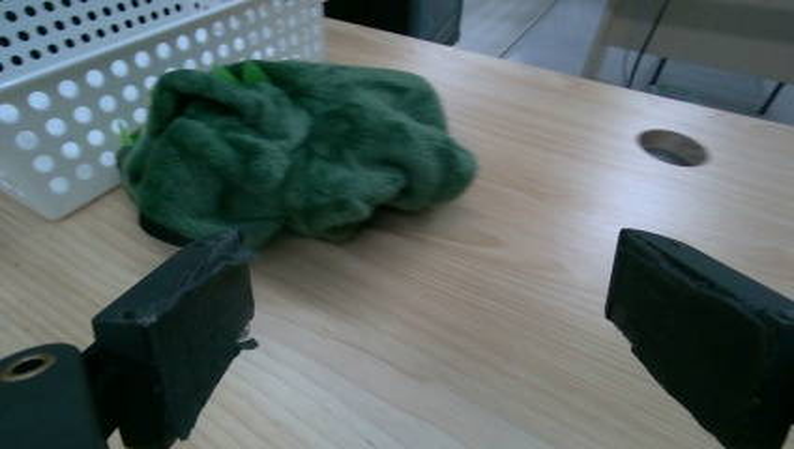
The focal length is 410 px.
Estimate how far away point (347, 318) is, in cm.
20.0
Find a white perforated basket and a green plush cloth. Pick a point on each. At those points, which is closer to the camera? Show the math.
White perforated basket: pixel (113, 85), depth ≈ 24.3 cm
Green plush cloth: pixel (300, 156), depth ≈ 20.0 cm
Comparison: 20.0 < 24.3
Closer to the camera: green plush cloth
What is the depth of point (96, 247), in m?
0.231
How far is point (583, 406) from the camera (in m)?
0.170
